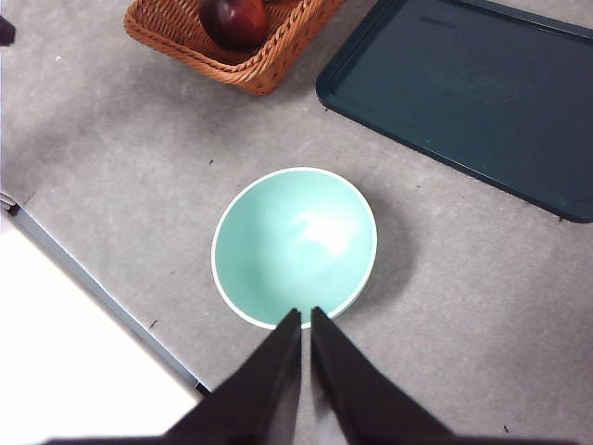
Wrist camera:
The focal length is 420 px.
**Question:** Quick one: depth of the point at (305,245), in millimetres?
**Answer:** 348 mm.

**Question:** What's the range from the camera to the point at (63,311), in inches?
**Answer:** 15.1 in.

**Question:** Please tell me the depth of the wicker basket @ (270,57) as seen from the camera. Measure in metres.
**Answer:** 0.360 m.

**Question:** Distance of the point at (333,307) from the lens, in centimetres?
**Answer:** 30.5 cm.

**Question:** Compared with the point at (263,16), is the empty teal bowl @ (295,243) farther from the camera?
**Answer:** No.

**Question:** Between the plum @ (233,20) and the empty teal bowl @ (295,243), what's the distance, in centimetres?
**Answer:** 22.2 cm.

